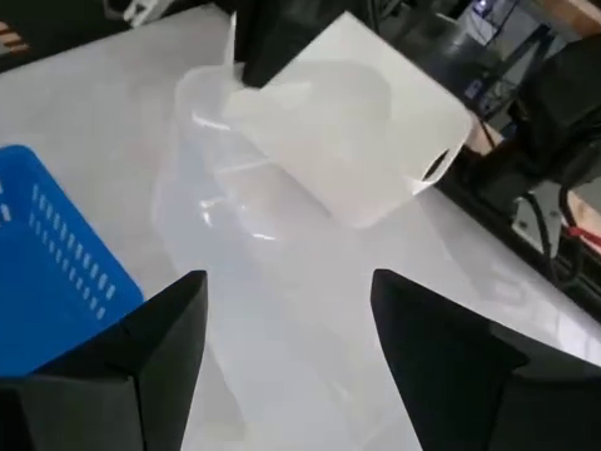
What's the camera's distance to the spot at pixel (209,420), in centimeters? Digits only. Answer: 22.7
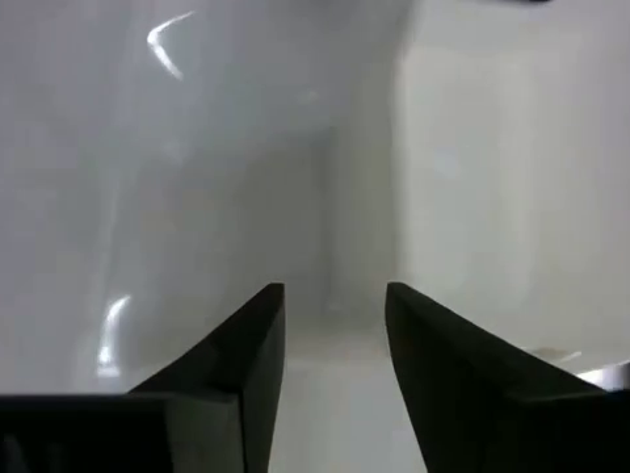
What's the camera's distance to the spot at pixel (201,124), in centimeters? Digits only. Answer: 32.5
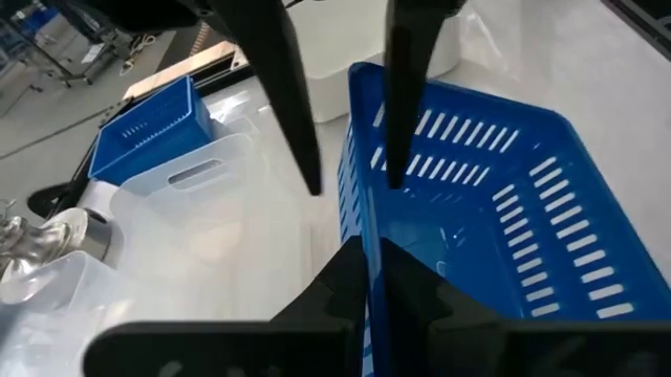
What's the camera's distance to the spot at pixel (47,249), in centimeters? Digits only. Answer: 39.4
